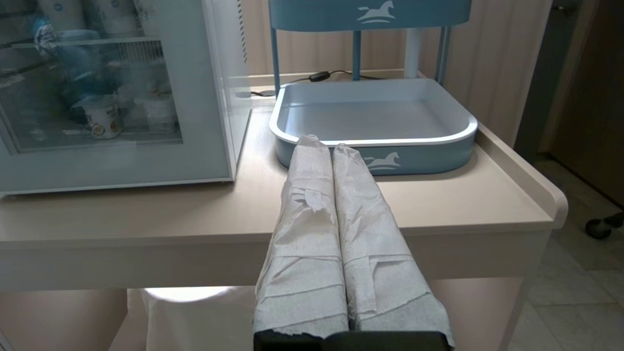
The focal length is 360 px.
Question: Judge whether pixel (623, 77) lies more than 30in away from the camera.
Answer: Yes

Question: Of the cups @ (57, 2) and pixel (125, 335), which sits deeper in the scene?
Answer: Pixel (125, 335)

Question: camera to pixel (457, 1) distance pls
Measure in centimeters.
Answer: ~55.3cm

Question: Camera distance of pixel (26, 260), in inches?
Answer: ~18.7in

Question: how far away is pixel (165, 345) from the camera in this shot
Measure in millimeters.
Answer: ~711mm

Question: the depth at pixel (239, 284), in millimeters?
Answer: ~507mm

